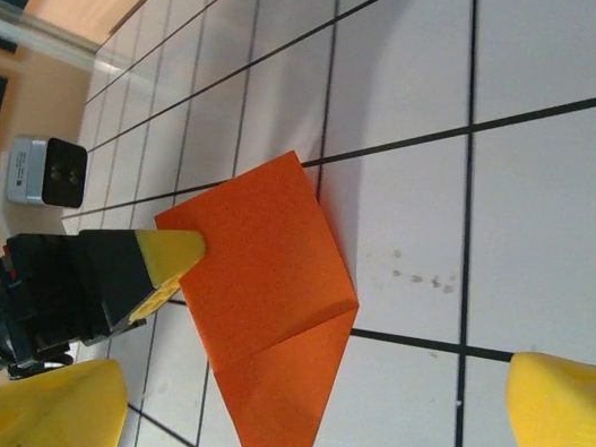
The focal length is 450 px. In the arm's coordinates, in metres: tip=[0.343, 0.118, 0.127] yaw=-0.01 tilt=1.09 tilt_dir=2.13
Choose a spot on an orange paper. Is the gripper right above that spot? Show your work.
Orange paper: at (269, 292)
Going straight down, the gripper lands at: (534, 382)
Gap right in the picture ≈ -0.128 m
Gap up in the picture ≈ 0.052 m
Picture right, in the arm's axes = (cos(yaw), sin(yaw)) = (cos(-0.01), sin(-0.01)) = (1.000, -0.010)
Picture up, in the arm's axes = (-sin(yaw), cos(yaw)) = (0.010, 1.000)
Move = gap right * picture right + gap up * picture up = -0.128 * (1.000, -0.010) + 0.052 * (0.010, 1.000) = (-0.127, 0.053) m
Goal = tip + move = (0.343, 0.118) + (-0.127, 0.053) = (0.216, 0.171) m
Distance to move = sqrt((-0.127)^2 + 0.053^2) = 0.138 m
Lined up (within 0.02 m)? 0.138 >= 0.02, so no
